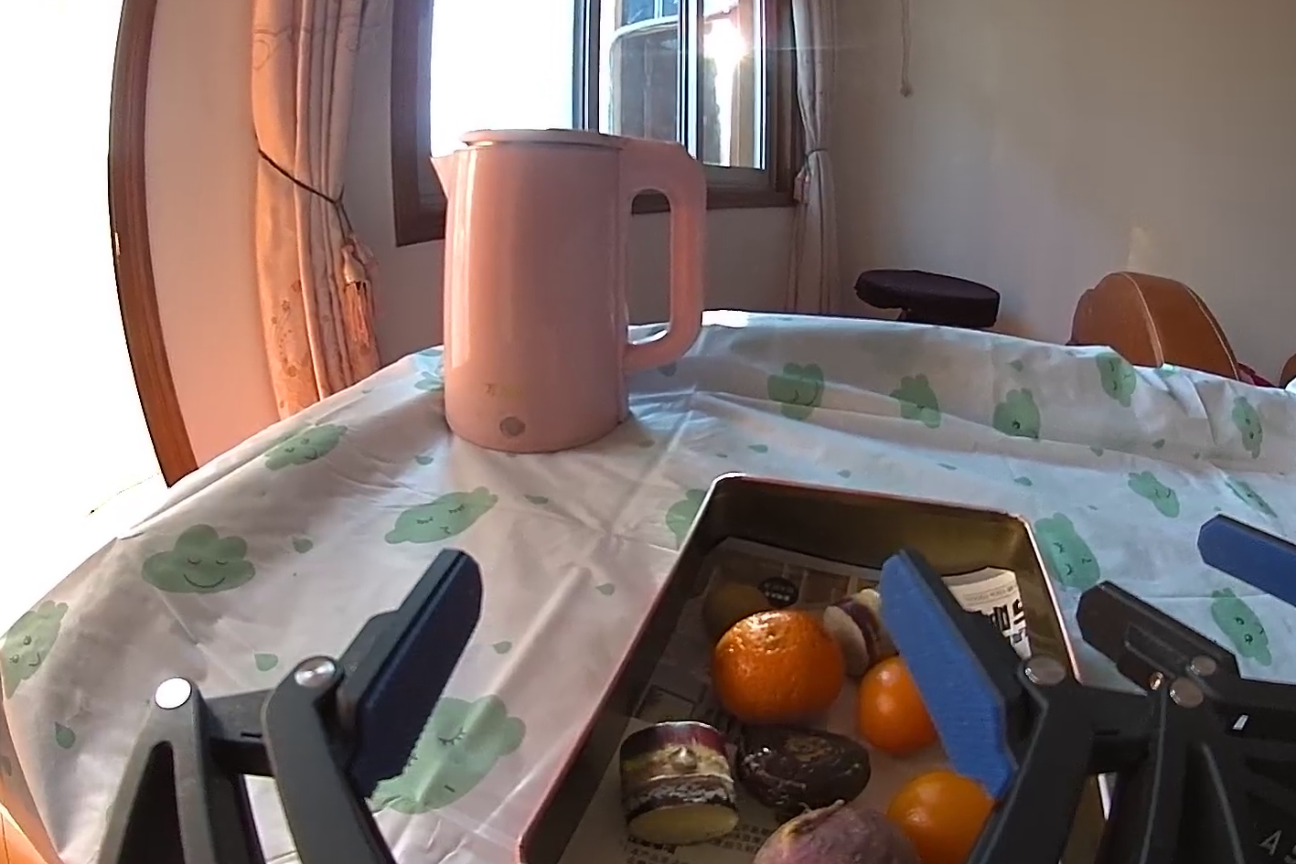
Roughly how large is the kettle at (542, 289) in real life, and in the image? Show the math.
True span ≈ 18.1 cm
Opposite edges: (444, 295), (703, 281)
Span in the image = √((703 − 444)² + (295 − 281)²) = 259 px
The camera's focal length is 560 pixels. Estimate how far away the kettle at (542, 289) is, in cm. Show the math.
Depth = focal length × true span ÷ span in the image = 560 × 18.1 ÷ 259 = 39.1 cm
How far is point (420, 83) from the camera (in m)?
0.879
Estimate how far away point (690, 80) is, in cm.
166.3
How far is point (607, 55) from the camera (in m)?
1.382
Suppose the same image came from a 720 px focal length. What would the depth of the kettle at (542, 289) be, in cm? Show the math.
Depth = focal length × true span ÷ span in the image = 720 × 18.1 ÷ 259 = 50.3 cm
